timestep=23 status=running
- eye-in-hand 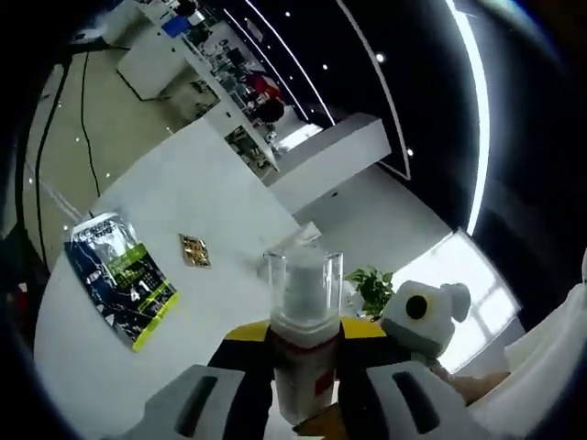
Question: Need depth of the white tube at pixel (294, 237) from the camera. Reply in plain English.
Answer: Looks like 18.7 inches.

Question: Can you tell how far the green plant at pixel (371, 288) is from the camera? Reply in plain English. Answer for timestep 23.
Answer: 46.4 inches.

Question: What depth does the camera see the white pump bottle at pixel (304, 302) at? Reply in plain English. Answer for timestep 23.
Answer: Estimated at 3.6 inches.

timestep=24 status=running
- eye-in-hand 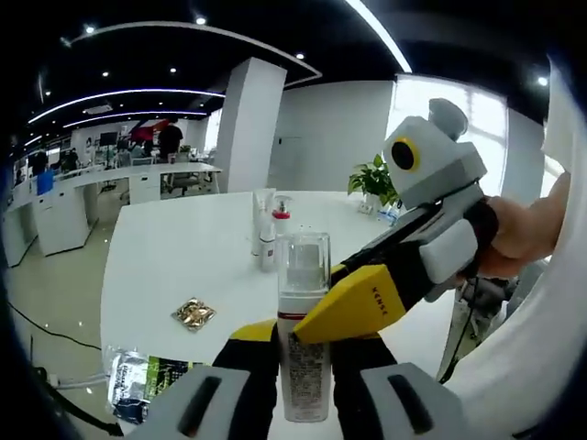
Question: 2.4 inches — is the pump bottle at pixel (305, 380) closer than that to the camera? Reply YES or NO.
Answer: NO.

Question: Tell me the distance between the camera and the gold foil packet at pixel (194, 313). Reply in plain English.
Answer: Somewhere near 10.9 inches.

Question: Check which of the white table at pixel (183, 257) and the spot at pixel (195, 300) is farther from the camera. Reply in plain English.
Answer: It's the white table at pixel (183, 257).

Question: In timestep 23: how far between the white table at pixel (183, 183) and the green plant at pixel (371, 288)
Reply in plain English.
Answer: Roughly 46.6 inches.

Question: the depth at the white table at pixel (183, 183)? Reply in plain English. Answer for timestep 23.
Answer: I'd estimate 14.9 inches.

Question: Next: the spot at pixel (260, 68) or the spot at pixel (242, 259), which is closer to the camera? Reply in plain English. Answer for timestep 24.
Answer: The spot at pixel (242, 259) is closer to the camera.

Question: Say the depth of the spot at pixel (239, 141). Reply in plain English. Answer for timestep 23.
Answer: Estimated at 117.3 inches.

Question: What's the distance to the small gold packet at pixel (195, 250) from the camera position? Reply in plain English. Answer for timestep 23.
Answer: Around 12.3 inches.

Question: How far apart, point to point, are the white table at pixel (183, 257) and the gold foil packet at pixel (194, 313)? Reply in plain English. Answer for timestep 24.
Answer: 7.8 inches

